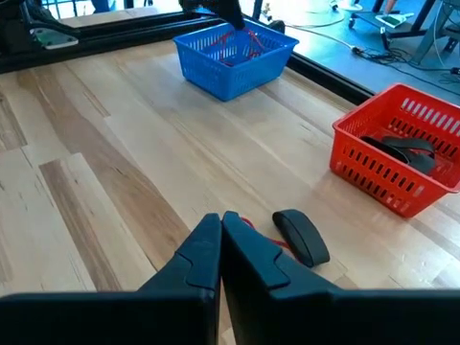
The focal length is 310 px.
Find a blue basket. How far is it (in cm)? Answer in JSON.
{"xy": [218, 63], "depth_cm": 38.4}
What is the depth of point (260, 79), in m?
0.441
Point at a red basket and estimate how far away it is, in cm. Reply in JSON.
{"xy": [403, 113], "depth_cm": 37.3}
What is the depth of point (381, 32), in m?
2.826
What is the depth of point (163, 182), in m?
0.309
